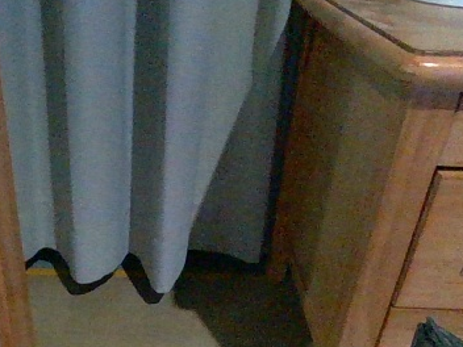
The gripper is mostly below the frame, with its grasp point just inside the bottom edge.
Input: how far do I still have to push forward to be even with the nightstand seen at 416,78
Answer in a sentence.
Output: Only counting the approach direction, the nightstand seen at 416,78 is forward of the fingertip plane by 0.310m.
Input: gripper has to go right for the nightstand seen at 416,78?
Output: yes
